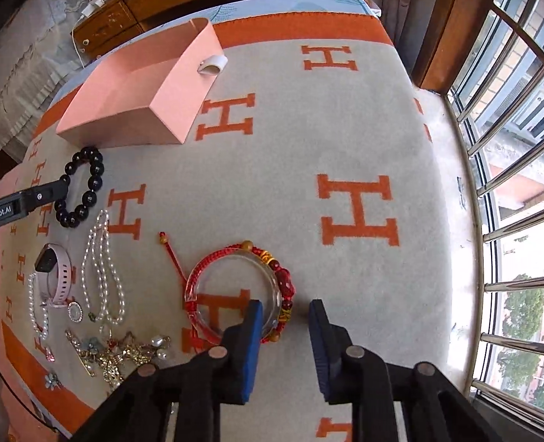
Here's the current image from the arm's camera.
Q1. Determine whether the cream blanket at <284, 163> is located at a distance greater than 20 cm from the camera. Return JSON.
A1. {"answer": false}

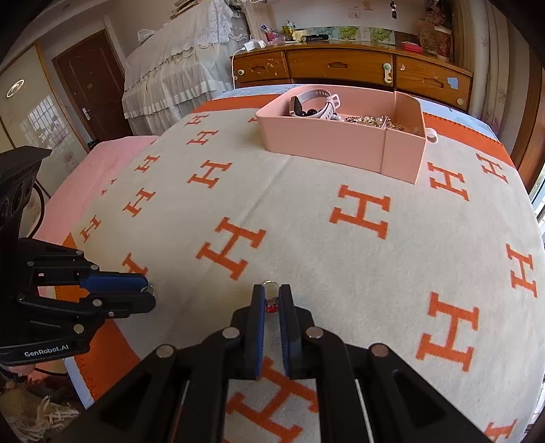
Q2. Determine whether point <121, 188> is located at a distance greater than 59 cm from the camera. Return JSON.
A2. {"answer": false}

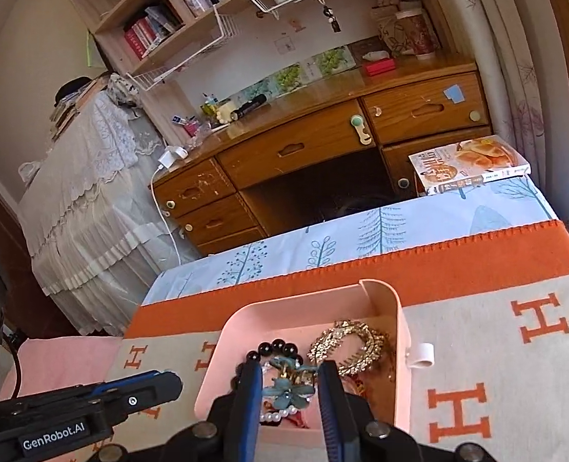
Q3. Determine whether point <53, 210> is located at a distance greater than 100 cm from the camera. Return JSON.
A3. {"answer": true}

